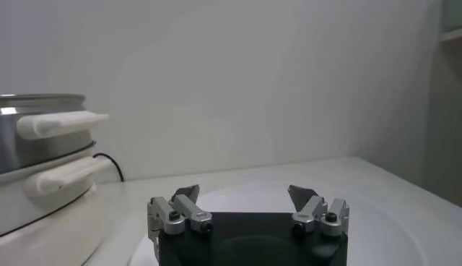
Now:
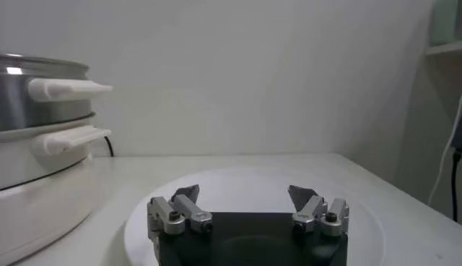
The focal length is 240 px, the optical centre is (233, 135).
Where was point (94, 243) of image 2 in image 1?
out of view
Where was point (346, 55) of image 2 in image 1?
[353, 53]
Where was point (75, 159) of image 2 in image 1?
[76, 193]
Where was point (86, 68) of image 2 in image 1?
[82, 98]
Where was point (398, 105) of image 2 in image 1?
[416, 100]
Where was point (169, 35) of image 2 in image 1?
[168, 53]
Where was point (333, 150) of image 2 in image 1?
[350, 154]
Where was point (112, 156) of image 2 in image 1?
[121, 181]
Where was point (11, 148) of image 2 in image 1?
[4, 192]
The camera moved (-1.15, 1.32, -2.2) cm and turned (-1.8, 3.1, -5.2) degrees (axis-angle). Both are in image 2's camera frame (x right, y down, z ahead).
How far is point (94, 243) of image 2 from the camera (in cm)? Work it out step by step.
Match in image 1: out of view, so can't triangulate
Depth ≈ 28.7 cm
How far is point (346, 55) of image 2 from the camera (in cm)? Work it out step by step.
Match in image 1: (353, 53)
Lens distortion: small
Without the rotation = (353, 53) rotated by (1.8, -3.1, 5.2) degrees = (345, 57)
Parallax in y = 57 − 55 = 2 px, too small to triangulate
Depth ≈ 61.1 cm
